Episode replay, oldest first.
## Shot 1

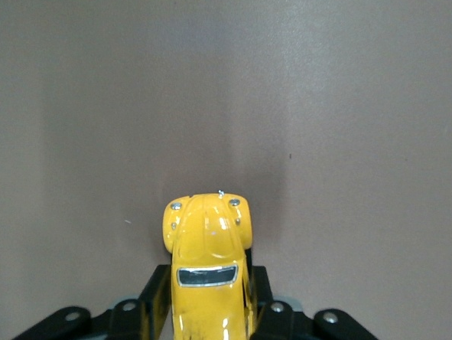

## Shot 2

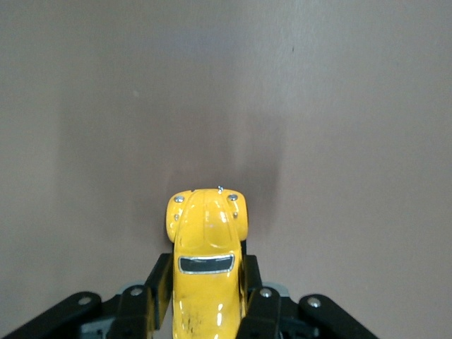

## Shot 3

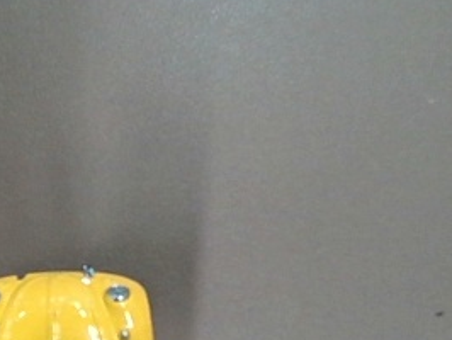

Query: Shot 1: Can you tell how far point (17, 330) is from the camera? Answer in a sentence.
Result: Point (17, 330) appears at a camera distance of 6.8 inches.
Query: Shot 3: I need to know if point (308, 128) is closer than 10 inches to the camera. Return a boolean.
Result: True
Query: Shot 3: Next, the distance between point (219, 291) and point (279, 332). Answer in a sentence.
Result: In the real scene, point (219, 291) and point (279, 332) are separated by 0.8 inches, point to point.
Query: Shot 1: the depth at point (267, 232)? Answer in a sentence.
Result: The distance from the camera to point (267, 232) comes out to 6.6 inches.
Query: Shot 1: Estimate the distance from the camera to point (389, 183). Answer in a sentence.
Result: The depth at point (389, 183) is 6.6 inches.
